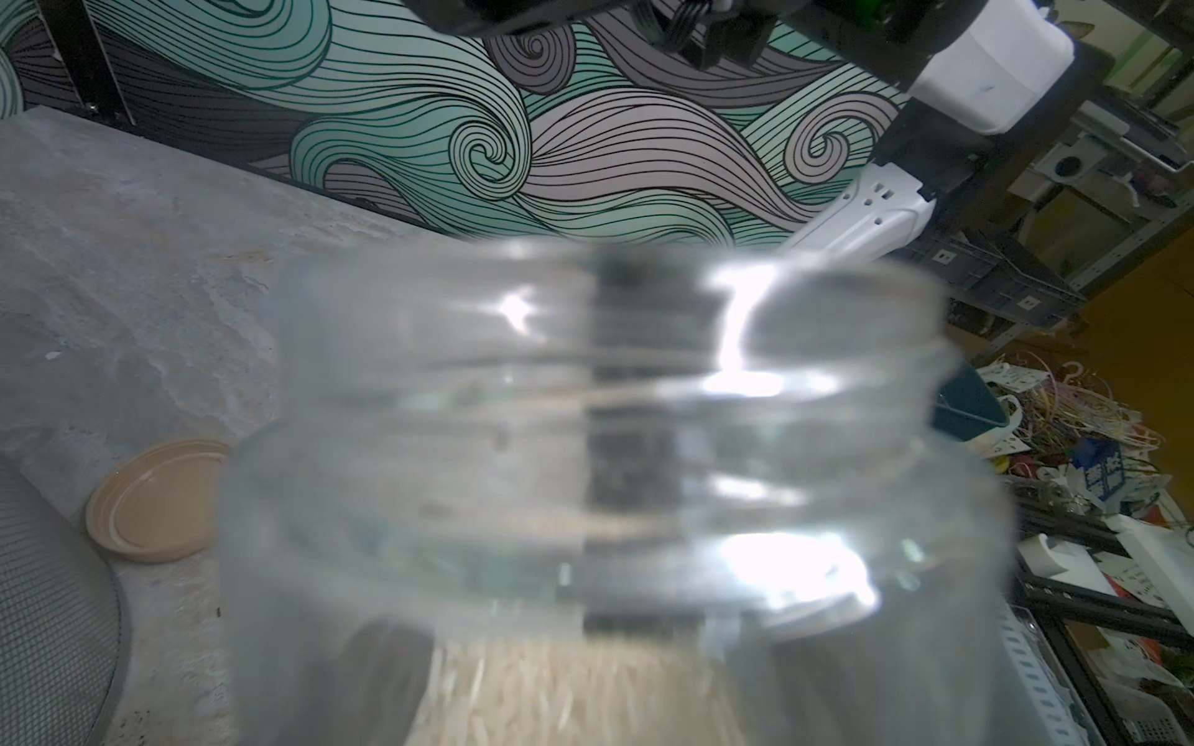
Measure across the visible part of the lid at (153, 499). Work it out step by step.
Real size ≈ 8.4 cm
Edge pixels: (143, 561), (164, 444)
Size in the image = √((164 − 143)² + (561 − 444)²) = 119 px
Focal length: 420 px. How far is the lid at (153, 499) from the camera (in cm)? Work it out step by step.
Depth = focal length × real size ÷ size in the image = 420 × 8.4 ÷ 119 = 29.6 cm
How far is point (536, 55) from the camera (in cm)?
51.7
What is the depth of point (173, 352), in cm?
37.5
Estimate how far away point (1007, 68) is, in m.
0.244
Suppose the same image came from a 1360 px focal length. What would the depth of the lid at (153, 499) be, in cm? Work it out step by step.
Depth = focal length × real size ÷ size in the image = 1360 × 8.4 ÷ 119 = 96.0 cm
